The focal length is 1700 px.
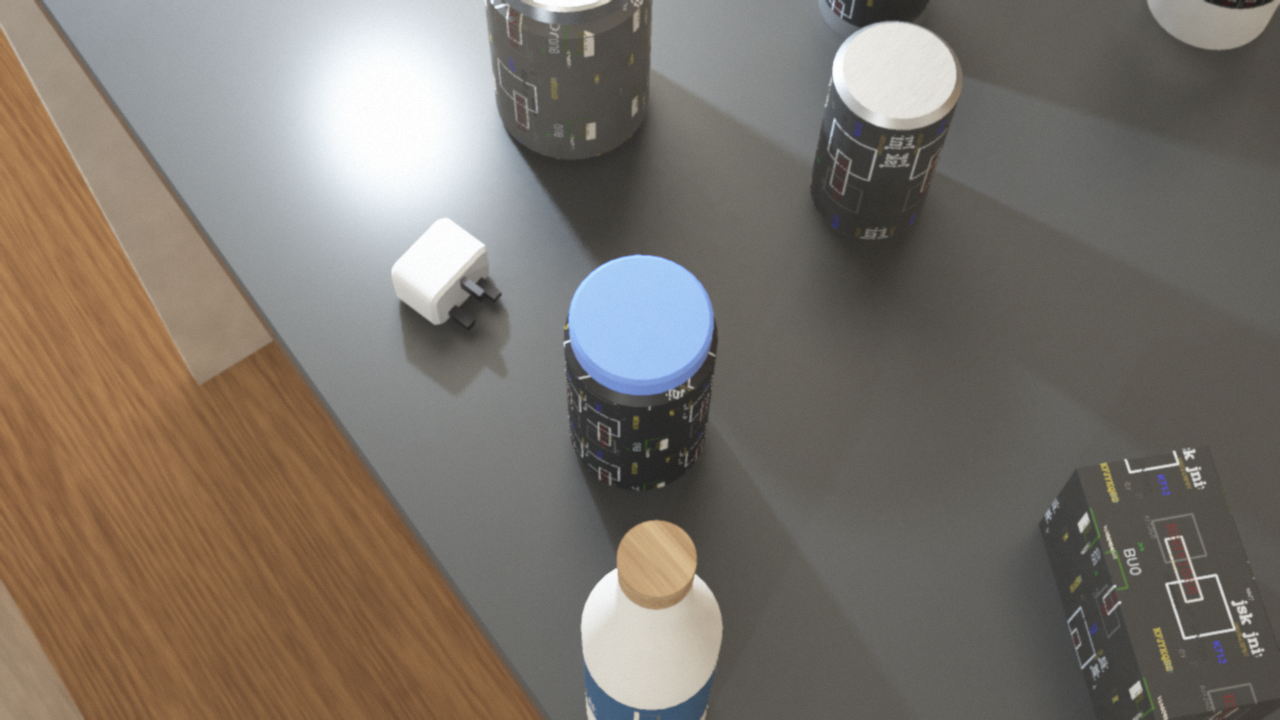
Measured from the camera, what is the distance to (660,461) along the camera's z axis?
856 mm

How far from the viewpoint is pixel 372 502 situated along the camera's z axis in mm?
1855

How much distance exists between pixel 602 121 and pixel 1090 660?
0.39m

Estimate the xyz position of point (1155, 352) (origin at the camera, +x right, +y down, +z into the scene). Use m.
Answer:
(0.283, -0.004, 0.934)

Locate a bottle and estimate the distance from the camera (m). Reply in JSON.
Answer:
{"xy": [651, 631], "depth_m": 0.673}

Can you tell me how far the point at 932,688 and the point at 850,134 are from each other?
0.933ft

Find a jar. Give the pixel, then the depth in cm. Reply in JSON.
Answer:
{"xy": [639, 371], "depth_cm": 77.5}

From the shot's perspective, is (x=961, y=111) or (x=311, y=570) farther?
(x=311, y=570)

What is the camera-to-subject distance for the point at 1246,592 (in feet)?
2.59

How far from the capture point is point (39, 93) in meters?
1.38

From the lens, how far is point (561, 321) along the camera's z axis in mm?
937

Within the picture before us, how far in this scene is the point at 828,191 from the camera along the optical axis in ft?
3.07

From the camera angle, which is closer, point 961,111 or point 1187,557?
point 1187,557

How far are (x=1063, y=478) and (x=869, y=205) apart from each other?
0.18 meters

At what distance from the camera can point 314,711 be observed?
5.768ft

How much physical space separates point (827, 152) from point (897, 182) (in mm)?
41

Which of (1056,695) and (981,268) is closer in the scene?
(1056,695)

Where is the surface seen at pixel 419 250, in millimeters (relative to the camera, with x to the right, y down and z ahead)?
(-119, -59, 915)

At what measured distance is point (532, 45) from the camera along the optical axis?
879mm
